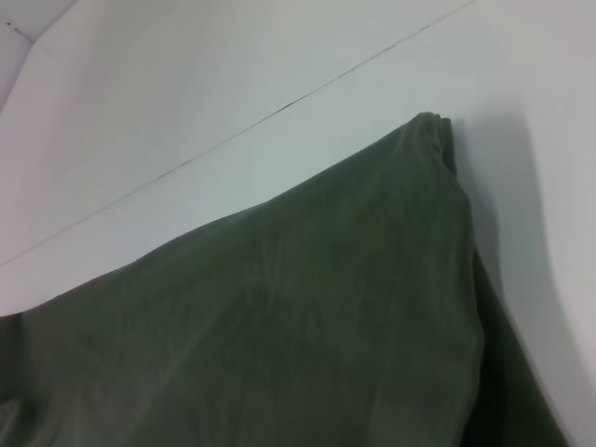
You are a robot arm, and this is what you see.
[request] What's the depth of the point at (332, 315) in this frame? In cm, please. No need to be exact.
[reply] 29
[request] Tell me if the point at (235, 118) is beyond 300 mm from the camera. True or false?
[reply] True
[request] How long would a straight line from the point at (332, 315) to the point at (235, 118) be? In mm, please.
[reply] 231
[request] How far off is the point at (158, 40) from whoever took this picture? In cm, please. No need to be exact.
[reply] 68
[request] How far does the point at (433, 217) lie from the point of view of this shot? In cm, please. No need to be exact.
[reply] 28
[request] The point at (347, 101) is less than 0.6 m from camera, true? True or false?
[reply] True
